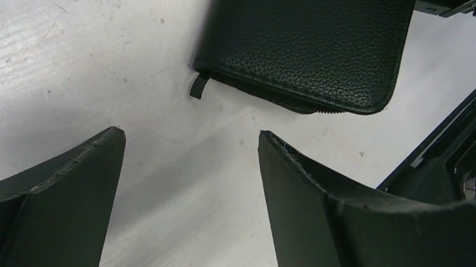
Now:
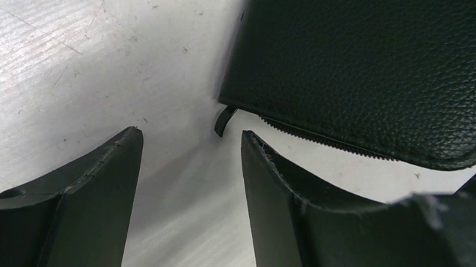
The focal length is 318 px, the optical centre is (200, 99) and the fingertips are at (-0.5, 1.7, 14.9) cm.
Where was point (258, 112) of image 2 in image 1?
[233, 74]
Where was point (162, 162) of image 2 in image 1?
[141, 121]
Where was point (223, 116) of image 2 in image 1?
[197, 82]
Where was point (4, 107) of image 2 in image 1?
out of view
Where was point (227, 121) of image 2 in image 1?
[203, 86]
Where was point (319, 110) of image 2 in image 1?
[281, 71]
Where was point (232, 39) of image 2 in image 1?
[204, 14]
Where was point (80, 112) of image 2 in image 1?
[66, 67]
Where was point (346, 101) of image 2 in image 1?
[301, 65]
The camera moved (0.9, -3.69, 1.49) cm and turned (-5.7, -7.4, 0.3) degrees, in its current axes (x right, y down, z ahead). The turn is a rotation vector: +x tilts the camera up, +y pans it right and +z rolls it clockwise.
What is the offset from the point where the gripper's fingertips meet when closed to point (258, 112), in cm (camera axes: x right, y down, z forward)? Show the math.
Match in image 1: (233, 74)
Lens distortion: small
Without the rotation = (233, 74) rotated by (5.7, 7.4, -0.3) degrees = (276, 41)
Disparity in y = 41 − 112 = -71 px
Pixels from centre = 41 − 99 = -58 px
Depth = (focal length × move down − pixels from centre × move ahead) ÷ disparity = (318 × (-3.69) − (-58) × 1.49) ÷ (-71) = (-1173.42 − (-86.42)) ÷ (-71) = -1087 ÷ (-71) = 15.3 cm
Right of the camera = (x − centre x) × depth ÷ focal length = (258 − 200) × 15.3 ÷ 318 = 2.8 cm
Down from the camera = (y − centre y) × depth ÷ focal length = (112 − 99) × 15.3 ÷ 318 = 0.6 cm
From the fingertips = (right, down, depth) − fingertips = (2.8, 0.6, 15.3) − (-0.5, 1.7, 14.9) = (3.3, -1.1, 0.4) cm
Would the fingertips close on that exact spot? maybe
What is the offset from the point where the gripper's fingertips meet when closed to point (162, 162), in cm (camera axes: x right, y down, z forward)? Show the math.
Match in image 1: (141, 121)
Lens distortion: small
Without the rotation = (141, 121) rotated by (5.7, 7.4, -0.3) degrees = (183, 89)
Disparity in y = 89 − 162 = -73 px
Pixels from centre = 89 − 99 = -10 px
Depth = (focal length × move down − pixels from centre × move ahead) ÷ disparity = (318 × (-3.69) − (-10) × 1.49) ÷ (-73) = (-1173.42 − (-14.9)) ÷ (-73) = -1158.52 ÷ (-73) = 15.9 cm
Right of the camera = (x − centre x) × depth ÷ focal length = (162 − 200) × 15.9 ÷ 318 = -1.9 cm
Down from the camera = (y − centre y) × depth ÷ focal length = (162 − 99) × 15.9 ÷ 318 = 3.2 cm
From the fingertips = (right, down, depth) − fingertips = (-1.9, 3.2, 15.9) − (-0.5, 1.7, 14.9) = (-1.4, 1.5, 1.0) cm
Would the fingertips close on that exact spot? maybe
